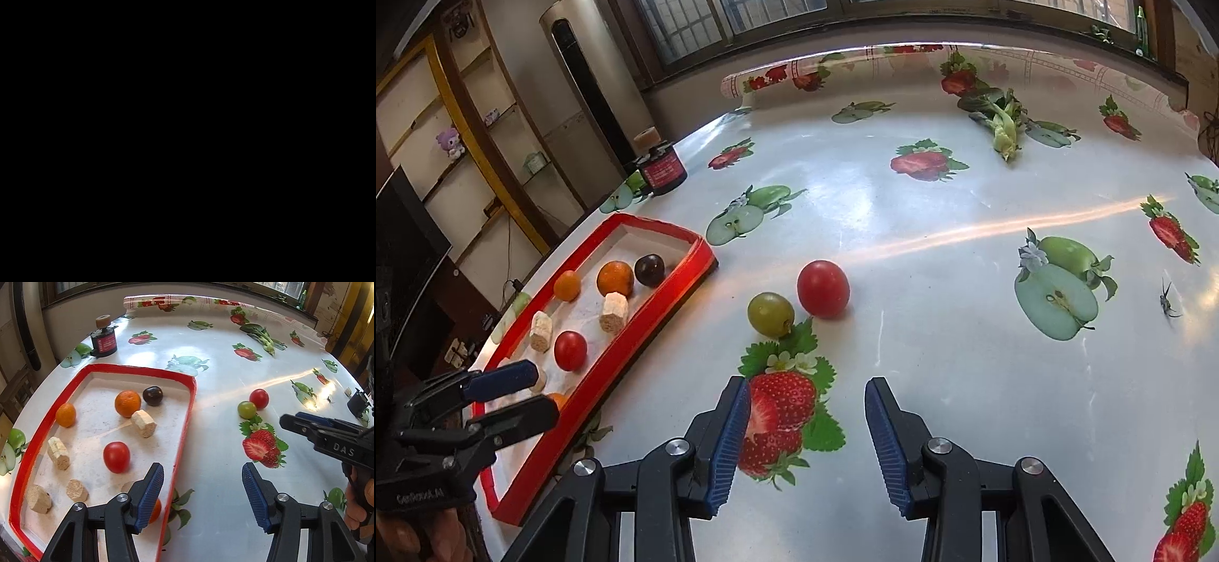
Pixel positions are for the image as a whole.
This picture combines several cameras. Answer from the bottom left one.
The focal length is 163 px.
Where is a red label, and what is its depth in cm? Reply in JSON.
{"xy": [103, 341], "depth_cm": 26.6}
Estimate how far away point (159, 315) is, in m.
0.471
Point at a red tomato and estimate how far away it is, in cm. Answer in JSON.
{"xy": [116, 457], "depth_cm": 14.6}
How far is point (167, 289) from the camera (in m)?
0.928
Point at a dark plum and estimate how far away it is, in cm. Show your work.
Position in the image: (152, 395)
Endpoints: (143, 400), (162, 393)
Size in pixels = √((162 − 143)² + (400 − 393)²) = 20 px
Real size ≈ 2.8 cm
Distance from the camera = focal length × real size ÷ size in pixels = 163 × 2.8 ÷ 20 = 22.8 cm
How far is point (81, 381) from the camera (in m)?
0.219
